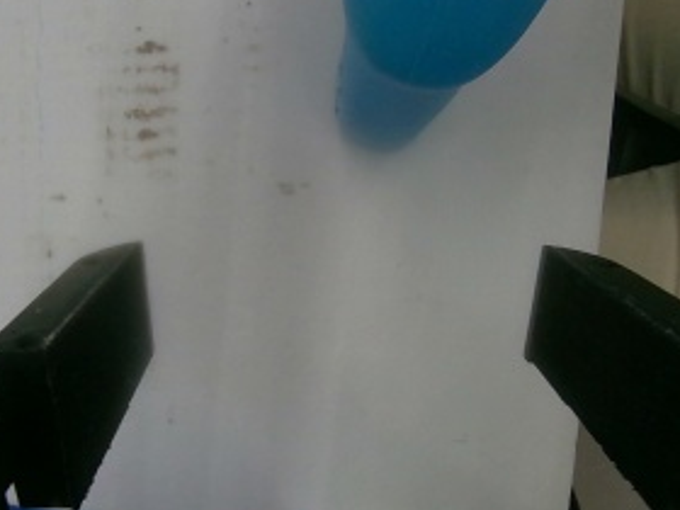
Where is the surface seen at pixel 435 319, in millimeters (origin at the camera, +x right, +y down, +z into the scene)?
(50, 34, 285)

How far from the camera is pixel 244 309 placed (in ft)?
0.93

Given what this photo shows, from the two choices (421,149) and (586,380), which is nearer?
(586,380)

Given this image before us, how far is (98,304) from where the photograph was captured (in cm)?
7.8

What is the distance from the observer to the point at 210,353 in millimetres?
284

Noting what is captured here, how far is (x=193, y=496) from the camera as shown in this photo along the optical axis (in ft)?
0.95

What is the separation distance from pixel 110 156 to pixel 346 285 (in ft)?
0.47

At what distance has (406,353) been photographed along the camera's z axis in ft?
0.94

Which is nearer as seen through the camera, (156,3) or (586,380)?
(586,380)

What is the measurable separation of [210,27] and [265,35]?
30mm

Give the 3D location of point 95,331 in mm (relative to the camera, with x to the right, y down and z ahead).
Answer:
(-37, 12, 77)

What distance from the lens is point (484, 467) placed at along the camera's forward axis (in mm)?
292

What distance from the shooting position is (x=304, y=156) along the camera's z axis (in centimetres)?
27.6

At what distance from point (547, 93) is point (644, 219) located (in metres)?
0.19

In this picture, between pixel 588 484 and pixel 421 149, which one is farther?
pixel 588 484

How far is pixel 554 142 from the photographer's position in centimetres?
27.9

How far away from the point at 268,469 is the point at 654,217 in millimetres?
334
